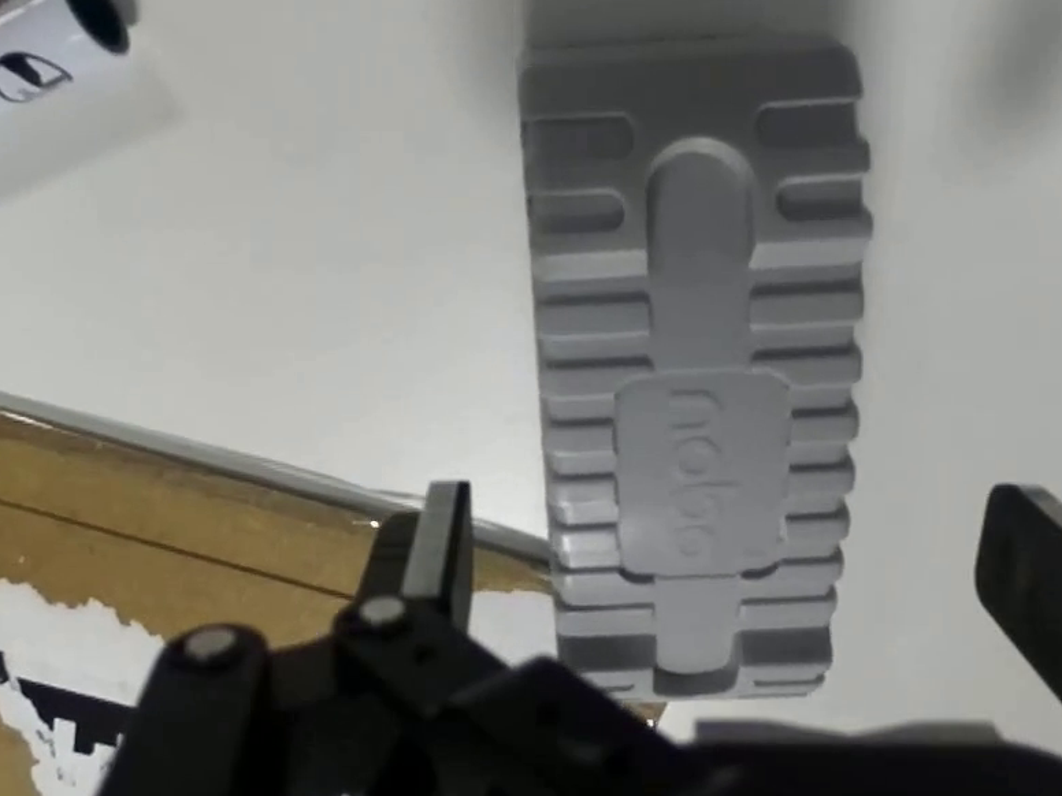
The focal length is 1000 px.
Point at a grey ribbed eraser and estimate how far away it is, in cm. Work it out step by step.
Pixel: (700, 224)
Edges: (539, 380), (860, 361)
Span in pixels = sqrt((860 - 539)^2 + (380 - 361)^2) = 322 px
Real span: about 5.2 cm
Distance = focal length * real span / span in pixels = 1000 * 5.2 / 322 = 16.1 cm
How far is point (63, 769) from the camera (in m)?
0.280
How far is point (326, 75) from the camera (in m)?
0.193
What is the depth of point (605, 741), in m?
0.090
